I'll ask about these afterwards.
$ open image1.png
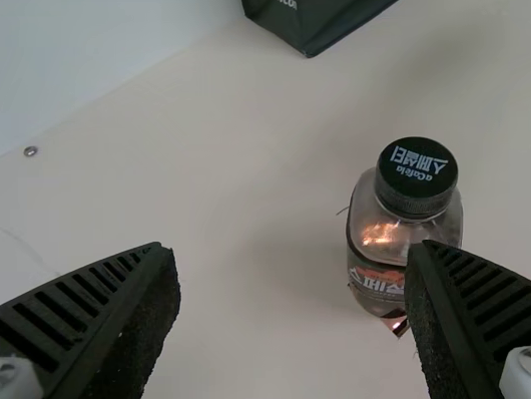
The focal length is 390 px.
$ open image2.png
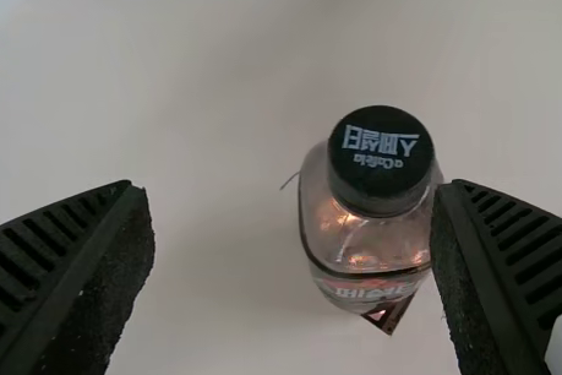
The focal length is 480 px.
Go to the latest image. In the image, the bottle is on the right.
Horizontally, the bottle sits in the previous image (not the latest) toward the right.
